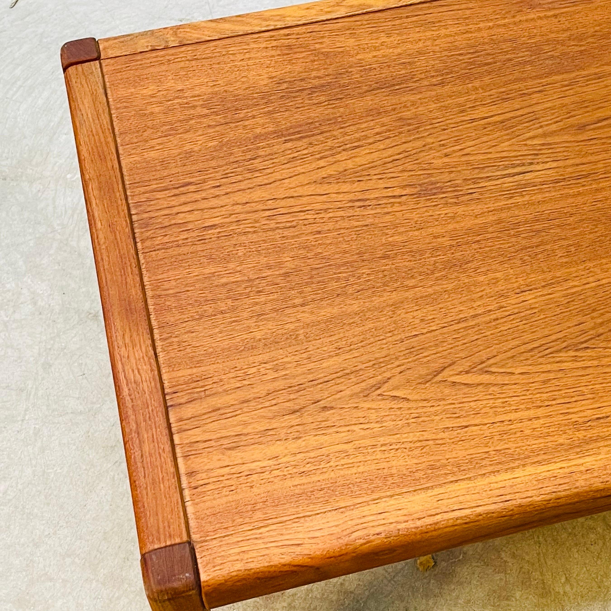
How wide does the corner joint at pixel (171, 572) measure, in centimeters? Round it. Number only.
5
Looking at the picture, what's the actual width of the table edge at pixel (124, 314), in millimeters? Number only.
41
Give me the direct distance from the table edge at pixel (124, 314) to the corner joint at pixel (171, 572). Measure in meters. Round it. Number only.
0.28
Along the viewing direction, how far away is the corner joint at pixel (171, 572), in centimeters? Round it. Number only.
125
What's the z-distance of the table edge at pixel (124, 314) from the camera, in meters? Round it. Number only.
1.39
